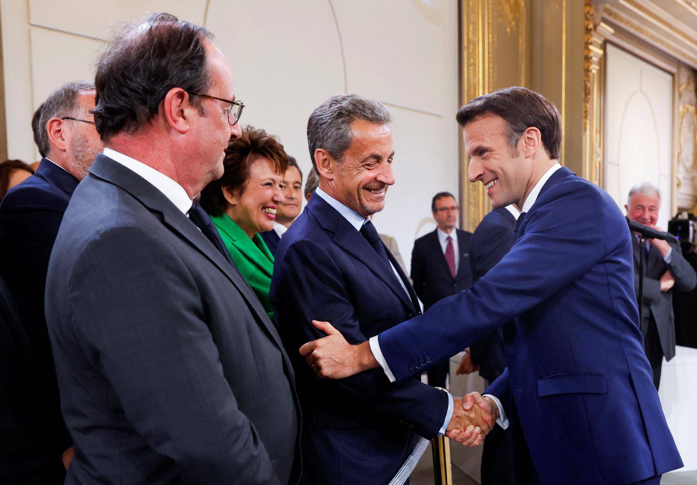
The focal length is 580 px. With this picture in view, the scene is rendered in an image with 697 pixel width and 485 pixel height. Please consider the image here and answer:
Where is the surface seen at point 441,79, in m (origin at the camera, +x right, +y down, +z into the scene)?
(0.93, -1.64, 5.83)

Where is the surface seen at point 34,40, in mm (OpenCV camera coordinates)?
(-1757, -1127, 3246)

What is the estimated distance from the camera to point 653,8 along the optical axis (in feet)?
25.8

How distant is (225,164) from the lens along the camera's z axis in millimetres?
2014

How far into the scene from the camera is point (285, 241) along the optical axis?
152cm

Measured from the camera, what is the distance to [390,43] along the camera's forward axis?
17.7ft

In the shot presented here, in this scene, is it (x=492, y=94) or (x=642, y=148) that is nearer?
(x=492, y=94)

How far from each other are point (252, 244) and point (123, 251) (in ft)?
3.59

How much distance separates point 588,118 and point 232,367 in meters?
6.46

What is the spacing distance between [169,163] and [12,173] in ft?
7.13

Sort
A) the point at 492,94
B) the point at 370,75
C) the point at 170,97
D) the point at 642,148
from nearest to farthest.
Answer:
1. the point at 170,97
2. the point at 492,94
3. the point at 370,75
4. the point at 642,148

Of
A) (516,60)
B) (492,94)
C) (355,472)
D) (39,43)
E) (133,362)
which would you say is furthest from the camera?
(516,60)

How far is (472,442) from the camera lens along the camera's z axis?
165cm

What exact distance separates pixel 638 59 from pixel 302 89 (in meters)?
6.52

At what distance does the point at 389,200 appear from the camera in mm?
5285

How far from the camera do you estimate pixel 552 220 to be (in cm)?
150

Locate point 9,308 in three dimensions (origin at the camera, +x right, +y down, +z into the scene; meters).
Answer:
(-0.78, 0.15, 1.33)

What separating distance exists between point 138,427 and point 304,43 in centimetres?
431

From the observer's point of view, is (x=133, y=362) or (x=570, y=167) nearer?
(x=133, y=362)

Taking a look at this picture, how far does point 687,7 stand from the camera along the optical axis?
7.98m

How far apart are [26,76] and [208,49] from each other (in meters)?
2.70

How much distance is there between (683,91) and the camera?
10164 mm

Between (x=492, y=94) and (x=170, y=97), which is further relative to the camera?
(x=492, y=94)
